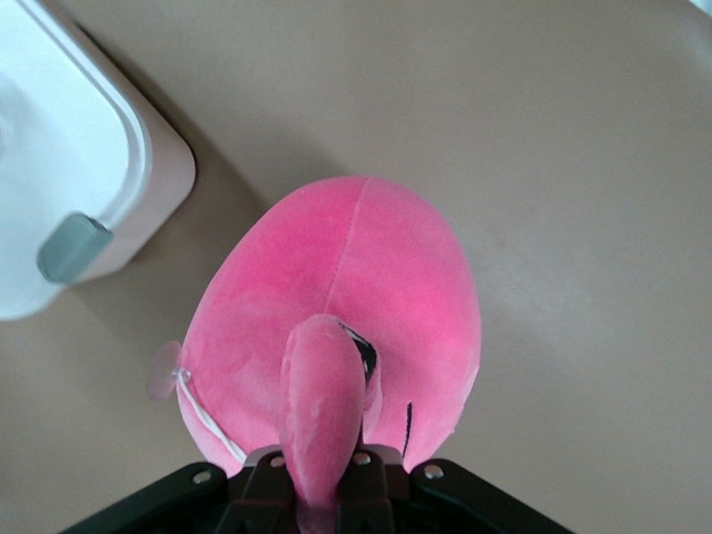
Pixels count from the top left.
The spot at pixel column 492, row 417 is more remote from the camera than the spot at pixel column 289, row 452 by 36 cm.
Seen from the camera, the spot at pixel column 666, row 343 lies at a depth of 44 cm.
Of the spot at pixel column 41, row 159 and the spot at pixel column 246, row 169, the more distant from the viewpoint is the spot at pixel column 246, row 169.
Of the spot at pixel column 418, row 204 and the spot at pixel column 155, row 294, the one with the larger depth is the spot at pixel column 155, row 294.
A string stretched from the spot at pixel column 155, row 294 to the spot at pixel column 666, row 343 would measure 57 cm.
